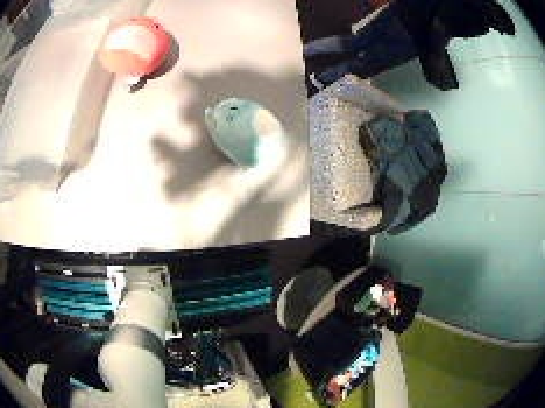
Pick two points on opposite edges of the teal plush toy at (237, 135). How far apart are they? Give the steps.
Physical size: about 9.1 cm
Edges: (223, 150), (264, 109)
Apparent size = sqrt((264 - 223)^2 + (150 - 109)^2) = 58 px
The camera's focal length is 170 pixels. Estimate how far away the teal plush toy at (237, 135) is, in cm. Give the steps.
Distance = focal length * physical size / apparent size = 170 * 9.1 / 58 = 26.7 cm
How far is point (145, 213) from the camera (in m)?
0.265
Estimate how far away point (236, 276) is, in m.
0.377
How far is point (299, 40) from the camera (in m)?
0.384
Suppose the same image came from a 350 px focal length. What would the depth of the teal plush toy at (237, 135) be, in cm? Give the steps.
Distance = focal length * physical size / apparent size = 350 * 9.1 / 58 = 54.9 cm
